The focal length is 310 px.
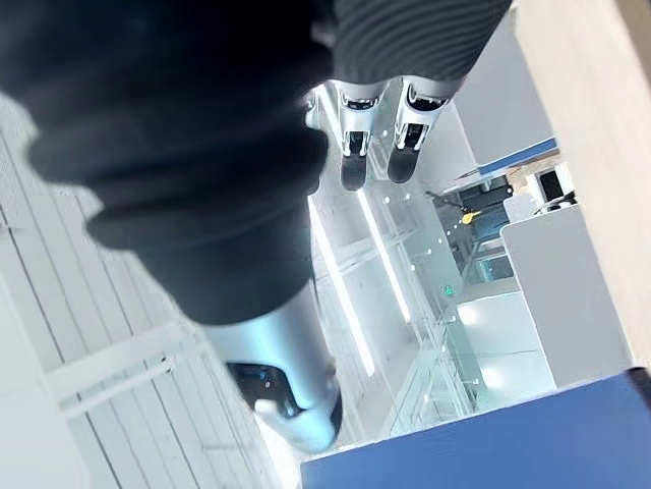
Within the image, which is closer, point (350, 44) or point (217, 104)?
point (217, 104)

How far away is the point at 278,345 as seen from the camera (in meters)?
0.067

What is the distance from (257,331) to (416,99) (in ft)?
0.336

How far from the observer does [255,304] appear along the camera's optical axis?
0.069 meters

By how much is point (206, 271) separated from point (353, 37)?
6.7cm

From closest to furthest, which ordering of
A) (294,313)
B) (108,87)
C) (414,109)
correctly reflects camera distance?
(108,87) → (294,313) → (414,109)

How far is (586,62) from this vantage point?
169 mm

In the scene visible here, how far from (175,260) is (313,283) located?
31 mm

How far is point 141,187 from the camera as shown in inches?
2.22

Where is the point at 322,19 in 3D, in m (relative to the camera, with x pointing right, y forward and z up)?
(0.001, 0.064, 0.048)

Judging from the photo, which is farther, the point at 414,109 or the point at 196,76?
the point at 414,109

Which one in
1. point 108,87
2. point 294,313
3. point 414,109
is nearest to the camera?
point 108,87

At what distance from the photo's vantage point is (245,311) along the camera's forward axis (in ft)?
0.231

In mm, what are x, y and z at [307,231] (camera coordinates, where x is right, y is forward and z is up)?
(-2, 74, 6)

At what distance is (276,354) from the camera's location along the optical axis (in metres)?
0.068

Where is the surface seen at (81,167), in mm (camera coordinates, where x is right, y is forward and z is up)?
(-39, 51, 14)

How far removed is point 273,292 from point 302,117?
3.6 cm

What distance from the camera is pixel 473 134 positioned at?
1108mm

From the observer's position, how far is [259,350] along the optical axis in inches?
2.72

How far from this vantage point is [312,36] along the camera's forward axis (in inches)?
2.45

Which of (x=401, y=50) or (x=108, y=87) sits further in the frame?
(x=401, y=50)
